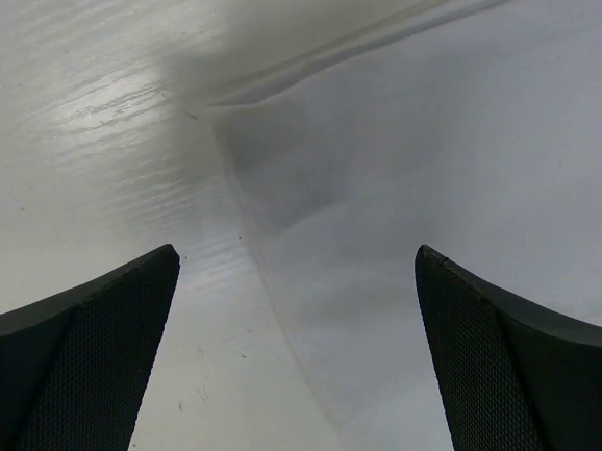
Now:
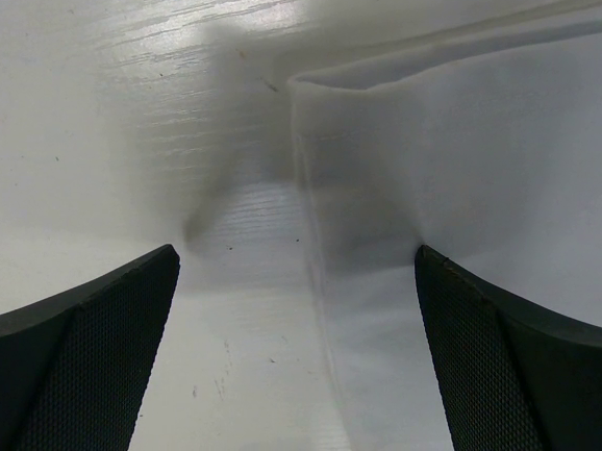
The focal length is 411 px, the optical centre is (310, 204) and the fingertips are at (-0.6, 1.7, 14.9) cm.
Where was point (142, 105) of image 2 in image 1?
[89, 149]
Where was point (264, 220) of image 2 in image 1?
[208, 225]
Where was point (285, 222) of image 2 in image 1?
[226, 223]
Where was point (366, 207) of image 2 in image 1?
[286, 198]
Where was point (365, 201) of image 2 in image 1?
[284, 193]
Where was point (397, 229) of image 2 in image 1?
[317, 213]
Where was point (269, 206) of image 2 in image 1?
[209, 211]
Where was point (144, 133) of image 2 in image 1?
[95, 171]
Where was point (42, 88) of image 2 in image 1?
[2, 150]
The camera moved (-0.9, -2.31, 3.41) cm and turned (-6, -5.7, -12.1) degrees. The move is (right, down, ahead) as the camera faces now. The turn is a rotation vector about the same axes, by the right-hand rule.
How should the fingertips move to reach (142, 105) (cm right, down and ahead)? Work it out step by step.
In image 1: (89, 149)
Lens distortion: small
With the camera's turn undone = (89, 149) rotated by (6, 5.7, 12.1) degrees = (154, 68)
Parallax in y = 68 - 105 = -37 px
Pixels from centre = 68 - 204 = -136 px
Depth = (focal length * move down - pixels from centre * move ahead) / parallax = (411 * (-2.31) - (-136) * 3.41) / (-37) = (-949.41 - (-463.76)) / (-37) = -485.65 / (-37) = 13.1 cm
Right of the camera = (x - centre x) * depth / focal length = (142 - 310) * 13.1 / 411 = -5.4 cm
Down from the camera = (y - centre y) * depth / focal length = (105 - 204) * 13.1 / 411 = -3.2 cm
From the fingertips = (right, down, depth) - fingertips = (-5.4, -3.2, 13.1) - (-0.6, 1.7, 14.9) = (-4.8, -4.9, -1.8) cm
Would closing now pinch that exact spot? no
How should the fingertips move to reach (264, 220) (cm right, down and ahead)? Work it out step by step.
In image 1: (208, 225)
Lens distortion: small
With the camera's turn undone = (208, 225) rotated by (6, 5.7, 12.1) degrees = (252, 165)
Parallax in y = 165 - 220 = -55 px
Pixels from centre = 165 - 204 = -39 px
Depth = (focal length * move down - pixels from centre * move ahead) / parallax = (411 * (-2.31) - (-39) * 3.41) / (-55) = (-949.41 - (-132.99)) / (-55) = -816.42 / (-55) = 14.8 cm
Right of the camera = (x - centre x) * depth / focal length = (264 - 310) * 14.8 / 411 = -1.7 cm
Down from the camera = (y - centre y) * depth / focal length = (220 - 204) * 14.8 / 411 = 0.6 cm
From the fingertips = (right, down, depth) - fingertips = (-1.7, 0.6, 14.8) - (-0.6, 1.7, 14.9) = (-1.1, -1.1, -0.1) cm
Would closing now pinch that exact spot? maybe
